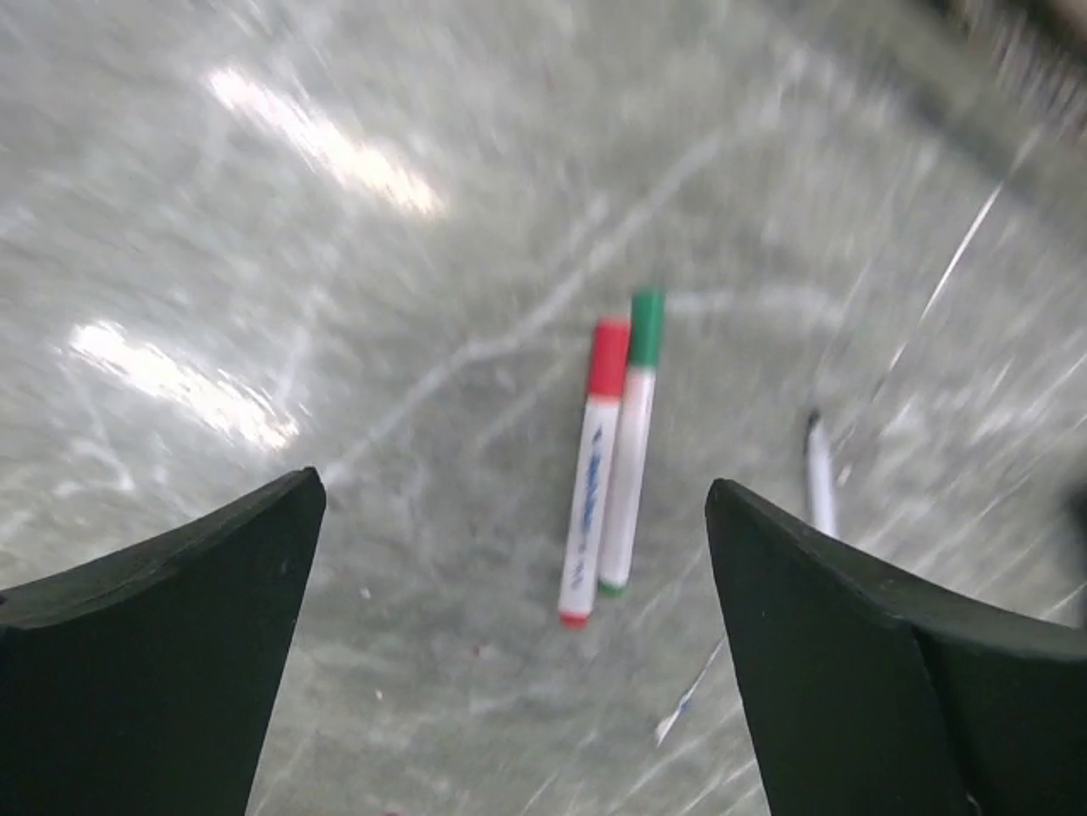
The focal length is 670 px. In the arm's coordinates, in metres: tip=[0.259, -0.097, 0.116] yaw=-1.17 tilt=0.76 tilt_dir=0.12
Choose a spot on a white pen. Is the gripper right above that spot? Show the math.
White pen: at (817, 442)
Where the gripper would land: (455, 414)
Gap right in the picture ≈ 0.153 m
Gap up in the picture ≈ -0.016 m
Picture right, in the arm's axes = (cos(yaw), sin(yaw)) = (cos(-1.17), sin(-1.17)) = (0.390, -0.921)
Picture up, in the arm's axes = (-sin(yaw), cos(yaw)) = (0.921, 0.390)
Move = gap right × picture right + gap up × picture up = 0.153 × (0.390, -0.921) + (-0.016) × (0.921, 0.390) = (0.045, -0.147) m
New position = tip + move = (0.259, -0.097) + (0.045, -0.147) = (0.304, -0.244) m
Distance to move = √(0.045² + (-0.147)²) = 0.154 m
Lined up (within 0.02 m)? 0.154 ≥ 0.02, so no
